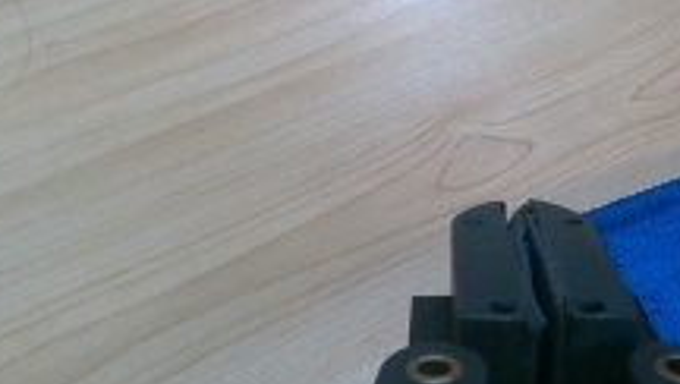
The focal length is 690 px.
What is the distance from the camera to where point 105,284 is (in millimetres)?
167

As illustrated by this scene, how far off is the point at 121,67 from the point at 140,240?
0.059 m

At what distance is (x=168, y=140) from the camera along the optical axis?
190 millimetres

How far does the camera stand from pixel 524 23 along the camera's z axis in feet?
0.704

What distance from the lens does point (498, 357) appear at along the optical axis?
7.8cm

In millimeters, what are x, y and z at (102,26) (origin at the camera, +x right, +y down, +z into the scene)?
(-68, -48, 215)

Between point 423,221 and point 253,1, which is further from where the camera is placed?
point 253,1

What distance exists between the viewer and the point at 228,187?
181mm

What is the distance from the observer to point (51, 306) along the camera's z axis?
164mm

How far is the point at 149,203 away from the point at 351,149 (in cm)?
5.3

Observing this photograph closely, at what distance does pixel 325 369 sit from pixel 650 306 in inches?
3.11

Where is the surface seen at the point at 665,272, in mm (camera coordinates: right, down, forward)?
(82, 20, 162)

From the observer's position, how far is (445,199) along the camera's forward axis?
0.582ft

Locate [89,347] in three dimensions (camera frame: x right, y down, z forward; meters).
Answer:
(-0.054, 0.034, 0.158)

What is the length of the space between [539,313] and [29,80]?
0.169 meters

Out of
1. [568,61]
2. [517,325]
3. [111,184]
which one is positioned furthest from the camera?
[568,61]

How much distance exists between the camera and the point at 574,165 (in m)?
0.183

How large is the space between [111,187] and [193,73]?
0.138 feet

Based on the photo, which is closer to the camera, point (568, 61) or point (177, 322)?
point (177, 322)

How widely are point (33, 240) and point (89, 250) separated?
1.4 cm

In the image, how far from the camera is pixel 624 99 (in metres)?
0.196

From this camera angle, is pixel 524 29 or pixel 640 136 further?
pixel 524 29

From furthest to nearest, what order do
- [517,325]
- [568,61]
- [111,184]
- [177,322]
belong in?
[568,61] > [111,184] > [177,322] > [517,325]
